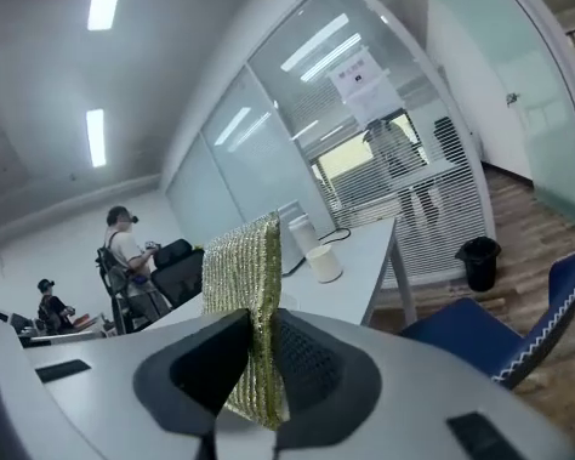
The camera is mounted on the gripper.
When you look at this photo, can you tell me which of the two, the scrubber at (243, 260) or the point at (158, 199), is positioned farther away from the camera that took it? The point at (158, 199).
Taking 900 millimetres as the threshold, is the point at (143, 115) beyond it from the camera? Yes.
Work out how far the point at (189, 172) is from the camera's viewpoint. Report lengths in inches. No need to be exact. 103 inches.
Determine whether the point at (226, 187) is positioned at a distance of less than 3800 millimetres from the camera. Yes.
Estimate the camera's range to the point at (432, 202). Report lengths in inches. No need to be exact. 44 inches.
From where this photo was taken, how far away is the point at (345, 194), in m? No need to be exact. 1.44 metres.
